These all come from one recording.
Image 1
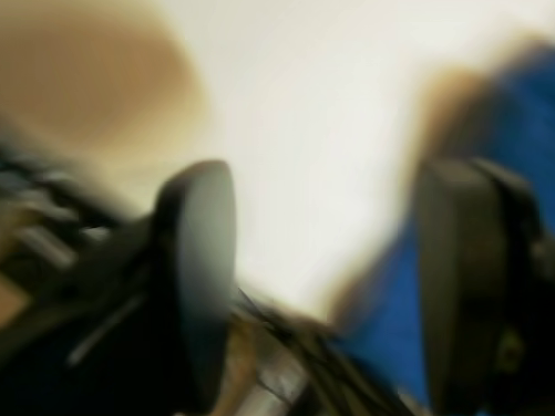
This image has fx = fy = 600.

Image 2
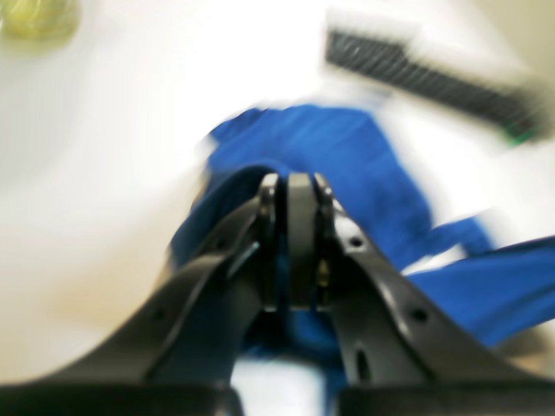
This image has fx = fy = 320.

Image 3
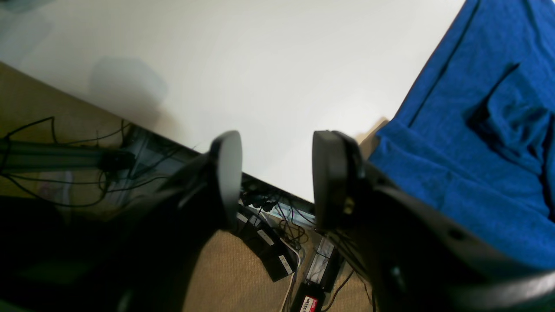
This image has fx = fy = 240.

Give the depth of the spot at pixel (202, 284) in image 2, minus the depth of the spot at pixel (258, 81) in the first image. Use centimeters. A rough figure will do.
-9

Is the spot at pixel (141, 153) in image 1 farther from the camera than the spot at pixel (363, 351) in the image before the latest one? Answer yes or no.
Yes

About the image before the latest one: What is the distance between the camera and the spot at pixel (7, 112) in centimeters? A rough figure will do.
34

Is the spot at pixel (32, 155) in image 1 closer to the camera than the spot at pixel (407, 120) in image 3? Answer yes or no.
Yes

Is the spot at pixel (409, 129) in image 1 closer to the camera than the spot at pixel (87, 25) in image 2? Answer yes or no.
Yes

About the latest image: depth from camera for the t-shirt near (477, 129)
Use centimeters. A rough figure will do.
25

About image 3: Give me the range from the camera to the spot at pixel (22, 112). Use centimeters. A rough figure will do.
85

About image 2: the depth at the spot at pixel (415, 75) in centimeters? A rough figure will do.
55

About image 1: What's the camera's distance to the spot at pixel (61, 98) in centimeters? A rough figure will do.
15

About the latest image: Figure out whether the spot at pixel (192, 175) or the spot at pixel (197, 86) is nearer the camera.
spot at pixel (192, 175)

